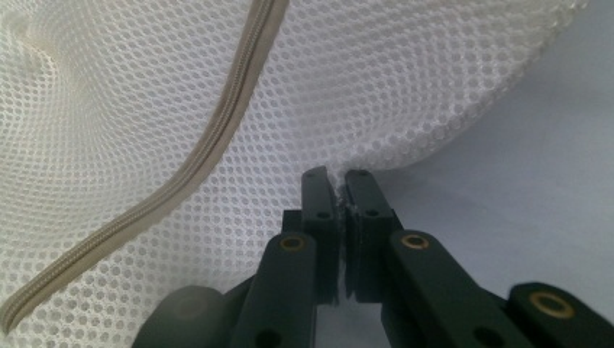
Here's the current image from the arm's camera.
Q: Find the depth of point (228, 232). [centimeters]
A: approx. 13.5 centimeters
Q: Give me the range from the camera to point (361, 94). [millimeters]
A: approx. 120 millimeters
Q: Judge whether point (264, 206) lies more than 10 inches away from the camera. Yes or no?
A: no
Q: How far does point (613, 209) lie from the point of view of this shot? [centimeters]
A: approx. 12.6 centimeters
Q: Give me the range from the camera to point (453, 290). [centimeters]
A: approx. 5.6 centimeters
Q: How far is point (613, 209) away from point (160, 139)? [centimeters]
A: approx. 20.6 centimeters
